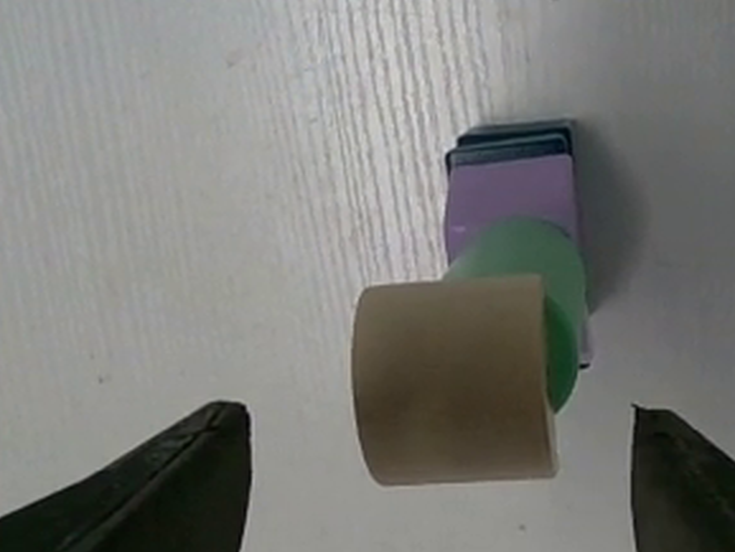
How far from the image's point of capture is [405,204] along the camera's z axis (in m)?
0.297

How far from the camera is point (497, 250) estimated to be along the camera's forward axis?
193 millimetres

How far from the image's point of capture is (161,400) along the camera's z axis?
1.086 feet

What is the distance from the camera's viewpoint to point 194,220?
0.314 meters

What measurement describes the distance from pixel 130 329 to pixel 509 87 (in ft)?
0.467

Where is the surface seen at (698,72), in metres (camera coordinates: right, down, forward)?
(0.091, -0.056, 0.270)

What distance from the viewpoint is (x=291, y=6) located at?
292 millimetres

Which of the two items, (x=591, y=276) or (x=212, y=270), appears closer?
(x=591, y=276)

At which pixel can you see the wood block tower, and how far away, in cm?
[459,380], 15.4 cm

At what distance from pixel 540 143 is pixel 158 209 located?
12.8 centimetres

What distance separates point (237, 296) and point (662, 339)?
0.131 m

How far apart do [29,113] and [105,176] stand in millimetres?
30

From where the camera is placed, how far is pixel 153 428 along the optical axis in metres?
0.334

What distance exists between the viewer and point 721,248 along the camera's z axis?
27.8 centimetres

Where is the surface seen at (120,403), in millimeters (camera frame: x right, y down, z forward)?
(-80, 42, 335)

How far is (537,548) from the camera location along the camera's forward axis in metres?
0.312

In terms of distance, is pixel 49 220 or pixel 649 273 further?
pixel 49 220

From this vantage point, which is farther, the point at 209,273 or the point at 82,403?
the point at 82,403
